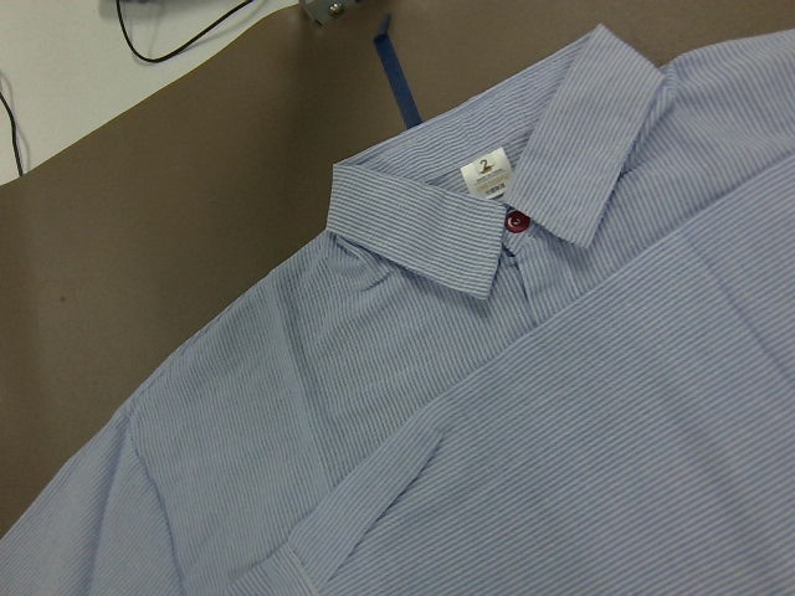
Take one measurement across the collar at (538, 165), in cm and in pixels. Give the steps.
Real size ~ 15.8 cm
Edge pixels: (374, 252), (648, 107)
Size in pixels = sqrt((648 - 374)**2 + (252 - 107)**2) = 310 px
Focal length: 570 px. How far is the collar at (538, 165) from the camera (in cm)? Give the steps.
Distance = focal length * real size / size in pixels = 570 * 15.8 / 310 = 29.1 cm
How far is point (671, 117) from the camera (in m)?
0.292
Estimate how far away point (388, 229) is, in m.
0.323
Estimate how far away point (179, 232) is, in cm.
38.5
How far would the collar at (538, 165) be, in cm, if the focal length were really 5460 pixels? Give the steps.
Distance = focal length * real size / size in pixels = 5460 * 15.8 / 310 = 278.3 cm
